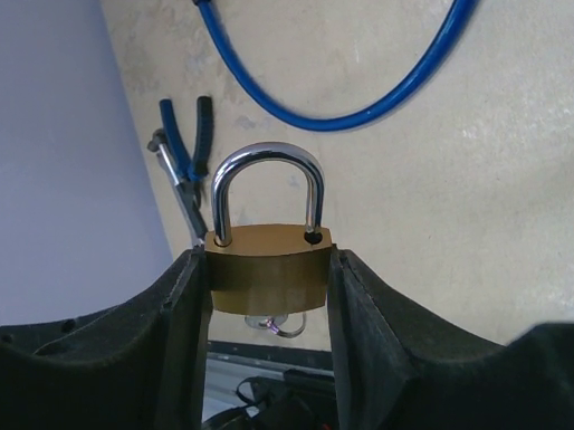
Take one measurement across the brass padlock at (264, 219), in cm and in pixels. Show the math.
Real span ≈ 5.4 cm
Edges: (254, 144), (278, 314)
Apparent span = sqrt((278 - 254)^2 + (314 - 144)^2) = 172 px
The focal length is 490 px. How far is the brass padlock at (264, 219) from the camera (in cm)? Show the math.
Distance = focal length * real span / apparent span = 490 * 5.4 / 172 = 15.4 cm
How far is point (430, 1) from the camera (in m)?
0.34
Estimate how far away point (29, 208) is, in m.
0.68
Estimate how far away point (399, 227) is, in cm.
40.2
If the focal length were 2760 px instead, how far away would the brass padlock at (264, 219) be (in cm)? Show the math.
Distance = focal length * real span / apparent span = 2760 * 5.4 / 172 = 86.7 cm
